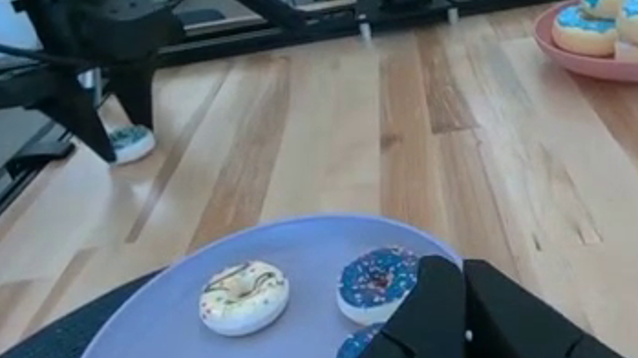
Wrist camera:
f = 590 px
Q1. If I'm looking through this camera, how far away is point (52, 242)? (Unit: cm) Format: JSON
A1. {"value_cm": 46.5}

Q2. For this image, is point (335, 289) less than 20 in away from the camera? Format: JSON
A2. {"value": true}

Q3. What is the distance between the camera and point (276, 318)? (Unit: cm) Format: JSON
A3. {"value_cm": 32.4}

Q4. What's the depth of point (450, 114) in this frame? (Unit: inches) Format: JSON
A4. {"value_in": 19.4}

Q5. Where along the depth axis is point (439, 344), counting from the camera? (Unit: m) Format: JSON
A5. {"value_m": 0.071}

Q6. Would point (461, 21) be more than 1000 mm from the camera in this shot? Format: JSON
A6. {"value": false}

